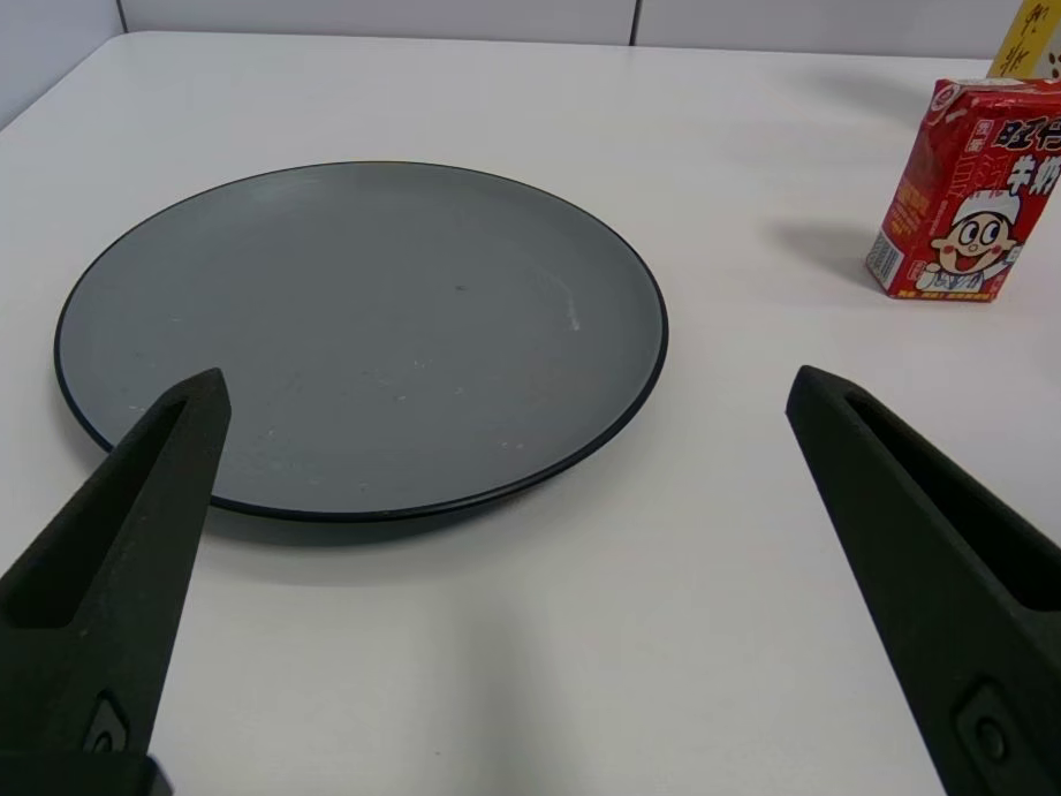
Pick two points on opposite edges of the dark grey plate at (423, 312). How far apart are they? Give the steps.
Real size ≈ 21.3 cm
Edge pixels: (55, 341), (666, 341)
Apparent size = 666 − 55 = 611 px
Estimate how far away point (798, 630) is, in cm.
20.3
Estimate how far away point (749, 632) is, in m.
0.202
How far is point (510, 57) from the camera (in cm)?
55.9
